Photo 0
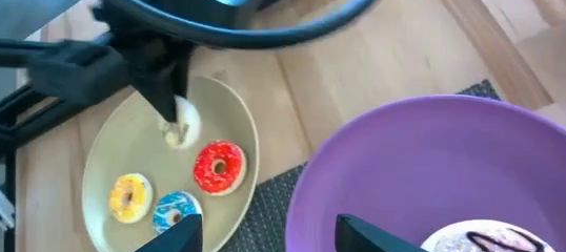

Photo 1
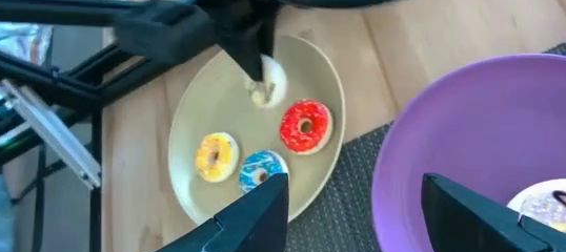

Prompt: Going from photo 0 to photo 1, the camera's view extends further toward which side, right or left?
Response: left

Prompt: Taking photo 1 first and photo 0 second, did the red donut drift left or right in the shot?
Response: left

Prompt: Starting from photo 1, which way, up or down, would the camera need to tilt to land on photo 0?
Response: up

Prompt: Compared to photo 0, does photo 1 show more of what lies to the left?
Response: yes

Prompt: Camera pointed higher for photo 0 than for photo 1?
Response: yes

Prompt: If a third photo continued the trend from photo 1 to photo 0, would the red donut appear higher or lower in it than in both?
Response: lower

